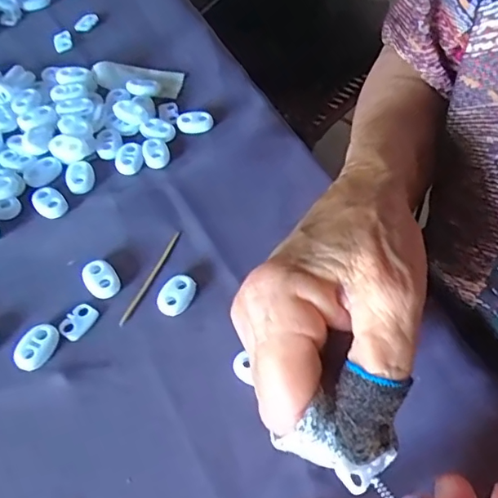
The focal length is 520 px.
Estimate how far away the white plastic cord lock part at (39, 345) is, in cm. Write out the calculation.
Edge pixels: (53, 325), (19, 369)
Actual size ≈ 2.6 cm
Apparent size = √((53 − 19)² + (369 − 325)²) = 56 px
Distance = focal length × actual size / apparent size = 520 × 2.6 / 56 = 24.1 cm
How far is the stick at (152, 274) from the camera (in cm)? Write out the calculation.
Edge pixels: (180, 231), (119, 326)
Actual size ≈ 5.8 cm
Apparent size = √((180 − 119)² + (326 − 231)²) = 113 px
Distance = focal length × actual size / apparent size = 520 × 5.8 / 113 = 26.7 cm
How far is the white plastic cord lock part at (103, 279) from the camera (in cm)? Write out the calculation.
Edge pixels: (90, 261), (111, 297)
Actual size ≈ 2.1 cm
Apparent size = √((111 − 90)² + (297 − 261)²) = 42 px
Distance = focal length × actual size / apparent size = 520 × 2.1 / 42 = 26.0 cm
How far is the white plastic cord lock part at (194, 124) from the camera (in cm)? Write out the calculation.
Edge pixels: (176, 124), (214, 121)
Actual size ≈ 2.4 cm
Apparent size = √((214 − 176)² + (124 − 121)²) = 38 px
Distance = focal length × actual size / apparent size = 520 × 2.4 / 38 = 32.8 cm
